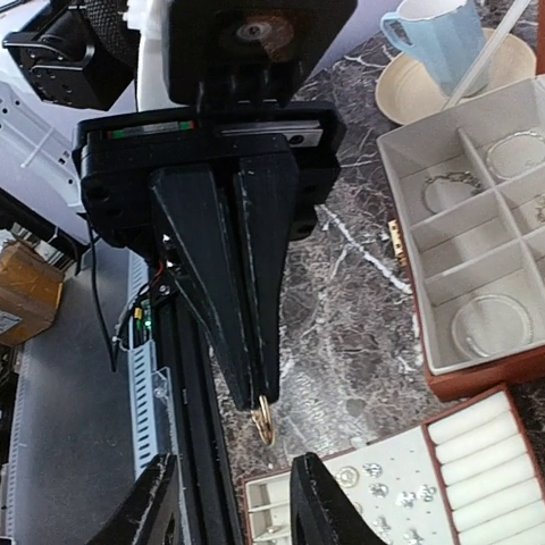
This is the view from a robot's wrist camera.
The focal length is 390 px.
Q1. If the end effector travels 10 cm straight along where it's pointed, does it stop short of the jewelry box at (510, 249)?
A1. yes

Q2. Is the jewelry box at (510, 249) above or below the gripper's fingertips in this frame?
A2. above

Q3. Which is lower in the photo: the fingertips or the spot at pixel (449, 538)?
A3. the spot at pixel (449, 538)

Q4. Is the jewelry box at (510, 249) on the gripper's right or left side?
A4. right

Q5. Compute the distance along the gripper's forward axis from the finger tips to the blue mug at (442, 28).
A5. about 29.2 cm

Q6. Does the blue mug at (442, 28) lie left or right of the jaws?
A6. right

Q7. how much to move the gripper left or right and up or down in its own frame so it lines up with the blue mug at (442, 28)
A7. 19.6 cm to the right / 17.4 cm up

